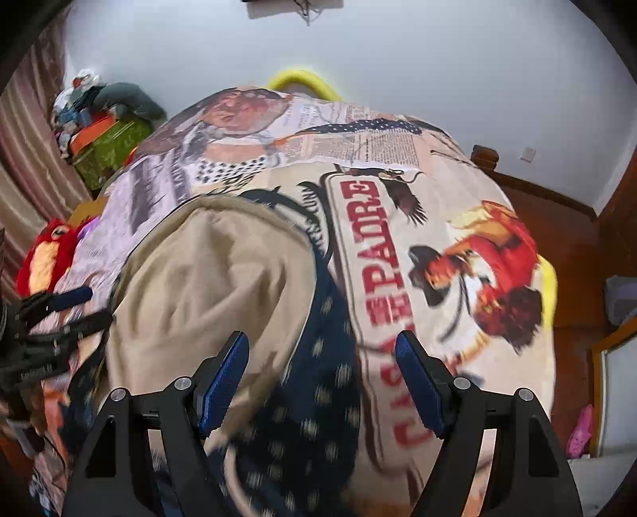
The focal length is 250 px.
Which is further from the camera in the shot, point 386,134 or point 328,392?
point 386,134

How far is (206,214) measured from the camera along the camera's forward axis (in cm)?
20.9

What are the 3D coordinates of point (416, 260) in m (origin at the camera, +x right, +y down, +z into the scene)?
(0.086, -0.007, 0.209)

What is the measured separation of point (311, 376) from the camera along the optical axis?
140 mm

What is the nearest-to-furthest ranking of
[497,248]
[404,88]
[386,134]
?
[497,248] → [386,134] → [404,88]

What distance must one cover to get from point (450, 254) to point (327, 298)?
0.429 feet

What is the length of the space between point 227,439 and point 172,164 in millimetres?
430

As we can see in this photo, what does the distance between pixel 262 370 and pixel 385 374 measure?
90mm

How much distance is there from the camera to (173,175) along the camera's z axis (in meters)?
0.341

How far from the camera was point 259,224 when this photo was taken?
0.676 feet

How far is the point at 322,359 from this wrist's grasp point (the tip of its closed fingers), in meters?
0.027

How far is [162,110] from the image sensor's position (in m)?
1.033

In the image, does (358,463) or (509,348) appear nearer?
(358,463)

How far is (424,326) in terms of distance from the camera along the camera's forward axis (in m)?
0.186

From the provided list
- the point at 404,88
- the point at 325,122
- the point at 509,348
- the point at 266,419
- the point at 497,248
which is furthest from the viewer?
the point at 404,88

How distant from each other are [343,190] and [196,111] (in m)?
0.445

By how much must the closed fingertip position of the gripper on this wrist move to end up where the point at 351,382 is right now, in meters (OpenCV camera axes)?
(0.018, 0.036, 0.013)

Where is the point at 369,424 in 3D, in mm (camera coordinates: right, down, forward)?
(33, 108, 141)

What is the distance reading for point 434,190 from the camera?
24.4 cm

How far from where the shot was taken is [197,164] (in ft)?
1.130

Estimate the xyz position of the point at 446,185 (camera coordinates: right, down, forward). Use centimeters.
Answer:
(14.5, -9.6, 24.5)

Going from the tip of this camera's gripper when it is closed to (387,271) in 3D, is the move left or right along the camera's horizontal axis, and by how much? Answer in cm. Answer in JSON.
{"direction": "right", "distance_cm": 5.5}

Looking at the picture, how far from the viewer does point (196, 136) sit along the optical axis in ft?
1.190

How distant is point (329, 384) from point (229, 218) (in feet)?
0.538

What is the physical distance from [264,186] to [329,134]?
0.160 meters

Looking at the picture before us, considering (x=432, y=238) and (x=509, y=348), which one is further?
(x=432, y=238)

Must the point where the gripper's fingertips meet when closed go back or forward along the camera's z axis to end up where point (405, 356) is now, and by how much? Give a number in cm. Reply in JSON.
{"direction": "back", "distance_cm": 3.3}
